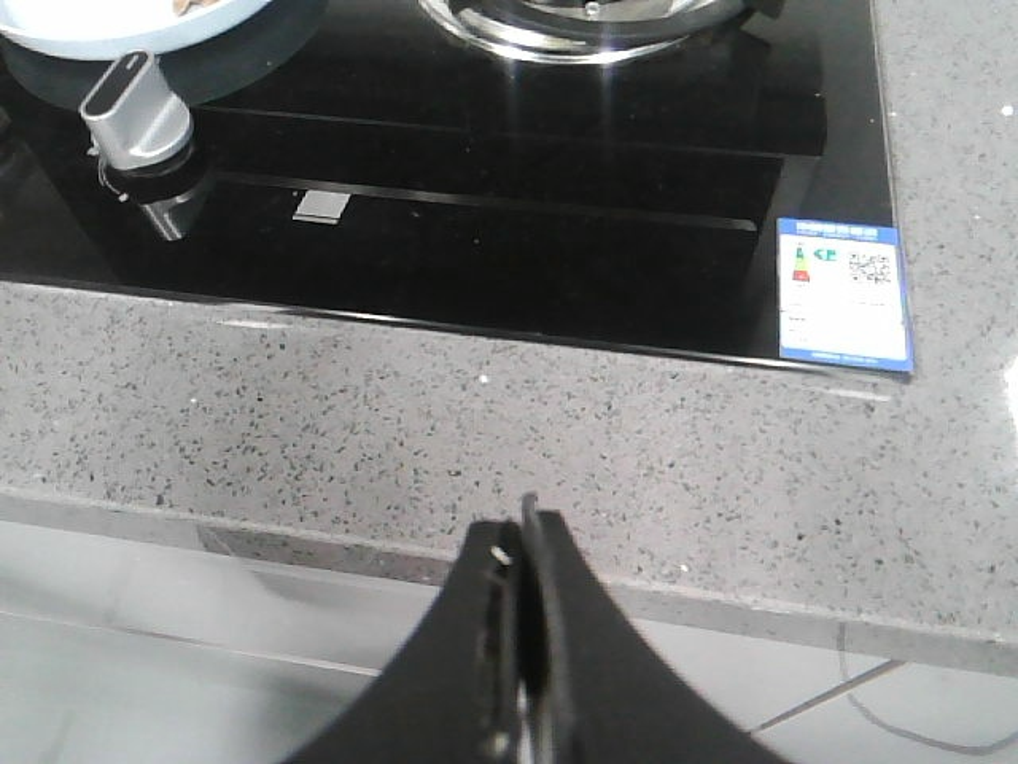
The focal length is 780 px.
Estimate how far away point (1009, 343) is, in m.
0.29
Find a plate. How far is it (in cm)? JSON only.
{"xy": [118, 24], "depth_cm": 38.8}
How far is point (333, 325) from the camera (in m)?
0.30
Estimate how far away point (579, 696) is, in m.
0.07
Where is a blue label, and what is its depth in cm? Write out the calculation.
Pixel: (845, 295)
Edges: (778, 296), (907, 296)
Span in pixels = 907 - 778 = 129 px
Physical span ≈ 4.6 cm
Distance from the camera = focal length * physical span / span in pixels = 780 * 4.6 / 129 = 27.8 cm
